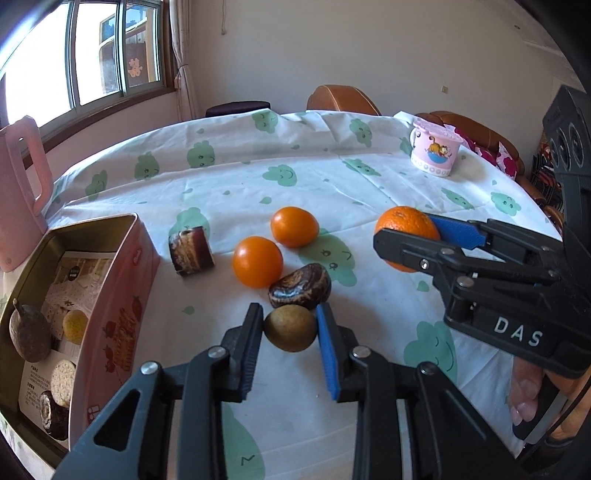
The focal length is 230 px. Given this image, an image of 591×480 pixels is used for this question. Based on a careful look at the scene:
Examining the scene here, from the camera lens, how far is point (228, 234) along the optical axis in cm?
19.9

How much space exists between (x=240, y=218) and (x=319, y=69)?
240.0cm

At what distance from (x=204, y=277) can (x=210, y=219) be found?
70 mm

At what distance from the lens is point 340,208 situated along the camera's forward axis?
0.754ft

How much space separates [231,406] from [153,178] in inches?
12.32

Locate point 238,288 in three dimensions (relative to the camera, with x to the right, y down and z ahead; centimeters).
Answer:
(-3.7, 2.6, 15.9)

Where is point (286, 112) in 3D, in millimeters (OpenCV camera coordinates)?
(-33, -1493, 2079)

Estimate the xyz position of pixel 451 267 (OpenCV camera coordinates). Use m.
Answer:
(0.070, 0.006, 0.078)

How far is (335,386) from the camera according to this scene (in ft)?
0.221

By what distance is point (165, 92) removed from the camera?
141.0cm

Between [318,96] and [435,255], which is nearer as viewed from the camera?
[435,255]

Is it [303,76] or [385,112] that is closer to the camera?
[303,76]

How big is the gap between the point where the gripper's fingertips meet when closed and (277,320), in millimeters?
22

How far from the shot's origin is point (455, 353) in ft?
0.388

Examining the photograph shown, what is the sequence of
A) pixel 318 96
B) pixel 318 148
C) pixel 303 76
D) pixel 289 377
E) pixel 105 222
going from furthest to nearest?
pixel 303 76 → pixel 318 96 → pixel 318 148 → pixel 105 222 → pixel 289 377

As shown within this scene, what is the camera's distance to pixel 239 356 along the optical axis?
0.253ft

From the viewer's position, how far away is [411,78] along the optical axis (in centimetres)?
165.4

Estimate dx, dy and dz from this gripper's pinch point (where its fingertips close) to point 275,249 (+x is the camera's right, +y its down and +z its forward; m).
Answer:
(-0.009, -0.037, 0.022)

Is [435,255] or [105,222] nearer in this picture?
[435,255]

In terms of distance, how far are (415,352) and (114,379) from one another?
19.1 cm

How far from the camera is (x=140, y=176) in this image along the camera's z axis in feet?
0.916

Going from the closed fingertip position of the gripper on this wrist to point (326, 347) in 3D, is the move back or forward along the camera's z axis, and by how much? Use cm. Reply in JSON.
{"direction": "back", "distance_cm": 4.5}

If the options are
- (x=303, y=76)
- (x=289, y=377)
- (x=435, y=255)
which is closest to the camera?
(x=435, y=255)

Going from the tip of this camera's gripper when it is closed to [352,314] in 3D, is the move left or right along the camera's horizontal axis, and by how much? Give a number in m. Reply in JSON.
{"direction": "right", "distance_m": 0.044}

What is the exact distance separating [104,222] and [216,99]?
8.002 feet

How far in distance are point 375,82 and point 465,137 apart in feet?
3.622

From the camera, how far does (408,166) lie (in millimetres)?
346
